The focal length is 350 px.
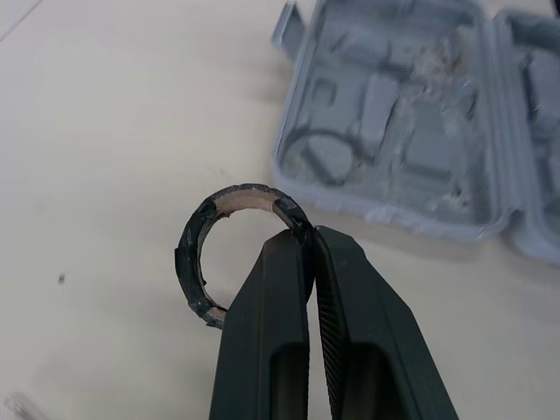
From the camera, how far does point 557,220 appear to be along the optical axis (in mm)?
170

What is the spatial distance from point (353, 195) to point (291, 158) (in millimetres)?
37

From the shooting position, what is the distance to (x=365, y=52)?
0.725 feet

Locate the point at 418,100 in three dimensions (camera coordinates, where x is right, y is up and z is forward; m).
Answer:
(0.085, 0.067, 0.207)

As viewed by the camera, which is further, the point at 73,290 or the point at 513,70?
the point at 513,70

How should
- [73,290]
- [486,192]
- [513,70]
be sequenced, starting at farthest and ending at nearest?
[513,70]
[486,192]
[73,290]

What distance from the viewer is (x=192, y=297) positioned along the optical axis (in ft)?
0.290

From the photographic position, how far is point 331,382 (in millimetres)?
71

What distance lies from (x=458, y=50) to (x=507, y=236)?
0.135m

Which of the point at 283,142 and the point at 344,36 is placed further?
the point at 344,36

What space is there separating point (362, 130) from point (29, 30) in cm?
22.5

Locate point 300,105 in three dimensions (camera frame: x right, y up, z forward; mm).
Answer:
(13, 60, 194)

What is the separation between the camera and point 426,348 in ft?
0.198

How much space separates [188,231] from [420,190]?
0.128 m

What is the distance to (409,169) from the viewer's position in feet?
0.598

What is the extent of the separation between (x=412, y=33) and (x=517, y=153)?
0.363ft

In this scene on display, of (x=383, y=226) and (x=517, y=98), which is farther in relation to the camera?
(x=517, y=98)

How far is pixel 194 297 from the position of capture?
0.089 metres

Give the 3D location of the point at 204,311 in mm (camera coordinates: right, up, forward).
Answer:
(-19, -26, 90)

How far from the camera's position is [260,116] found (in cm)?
19.8

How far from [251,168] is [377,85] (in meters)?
0.096

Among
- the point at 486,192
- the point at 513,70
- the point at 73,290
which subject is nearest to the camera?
the point at 73,290

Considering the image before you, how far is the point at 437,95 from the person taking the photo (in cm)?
21.0
